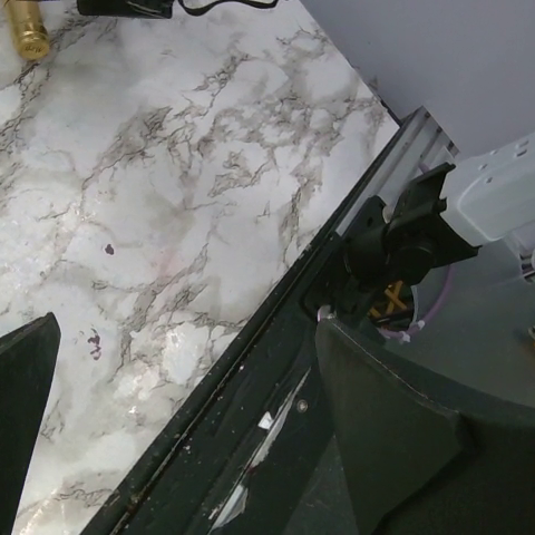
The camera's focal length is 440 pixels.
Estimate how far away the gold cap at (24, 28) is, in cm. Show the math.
Real size ≈ 2.6 cm
Endpoints: (11, 32), (43, 24)
Apparent size = √((43 − 11)² + (32 − 24)²) = 33 px
Depth = focal length × real size / apparent size = 440 × 2.6 / 33 = 34.7 cm
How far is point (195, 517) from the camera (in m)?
0.36
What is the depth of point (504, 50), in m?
0.54
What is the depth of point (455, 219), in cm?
36.0
